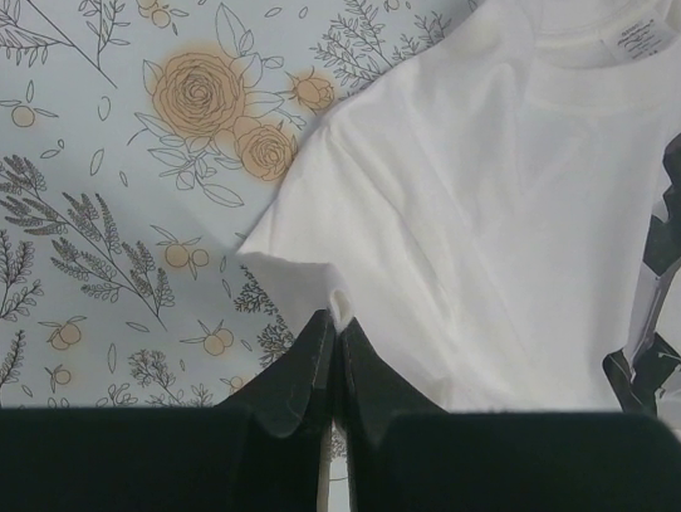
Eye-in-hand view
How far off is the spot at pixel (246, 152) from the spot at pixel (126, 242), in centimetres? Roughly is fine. about 7 centimetres
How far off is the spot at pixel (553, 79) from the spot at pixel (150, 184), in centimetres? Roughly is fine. about 23 centimetres
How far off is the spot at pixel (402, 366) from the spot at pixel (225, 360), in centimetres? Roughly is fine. about 9 centimetres
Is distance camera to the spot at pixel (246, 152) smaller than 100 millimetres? no
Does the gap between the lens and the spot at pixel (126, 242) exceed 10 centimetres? yes
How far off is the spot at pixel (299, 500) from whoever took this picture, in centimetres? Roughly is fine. about 6 centimetres
